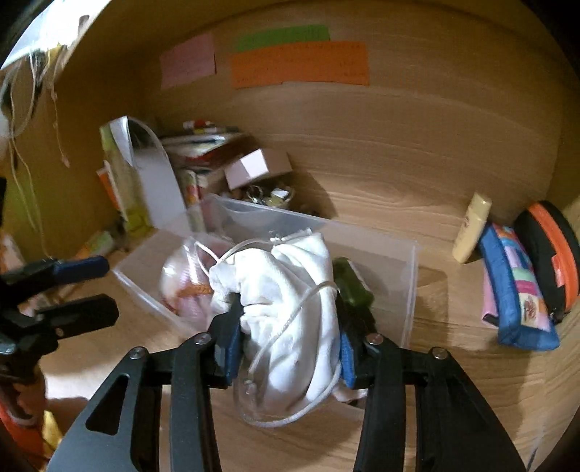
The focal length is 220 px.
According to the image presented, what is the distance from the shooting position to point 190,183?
0.281 meters

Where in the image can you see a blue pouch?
(518,287)

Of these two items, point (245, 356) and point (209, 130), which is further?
point (209, 130)

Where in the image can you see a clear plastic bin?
(395, 261)

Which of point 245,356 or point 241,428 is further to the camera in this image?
point 241,428

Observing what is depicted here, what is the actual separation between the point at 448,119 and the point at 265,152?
0.241 metres

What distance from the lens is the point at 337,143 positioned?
27.6 centimetres

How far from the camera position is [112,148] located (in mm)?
246

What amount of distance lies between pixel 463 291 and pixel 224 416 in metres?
0.289

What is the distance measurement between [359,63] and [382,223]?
230 millimetres

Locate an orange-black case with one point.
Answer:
(551, 254)

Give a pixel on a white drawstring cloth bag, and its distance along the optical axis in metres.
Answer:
(290, 291), 0.094 metres

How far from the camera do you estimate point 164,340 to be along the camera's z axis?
0.621 ft

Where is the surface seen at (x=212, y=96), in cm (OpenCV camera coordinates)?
(-11.9, -23.3, 29.1)

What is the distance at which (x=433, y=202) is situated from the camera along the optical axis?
10.14 inches

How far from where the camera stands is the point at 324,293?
0.094 m

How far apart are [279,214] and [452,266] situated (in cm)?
24.1

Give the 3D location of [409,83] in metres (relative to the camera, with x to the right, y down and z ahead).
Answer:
(0.148, -0.189, 0.186)

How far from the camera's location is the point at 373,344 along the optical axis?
0.231ft

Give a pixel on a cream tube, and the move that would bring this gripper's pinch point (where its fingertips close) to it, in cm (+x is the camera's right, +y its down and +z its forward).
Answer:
(471,229), offset (23.1, -5.0, 7.7)

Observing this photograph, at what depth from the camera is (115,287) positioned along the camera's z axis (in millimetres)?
247
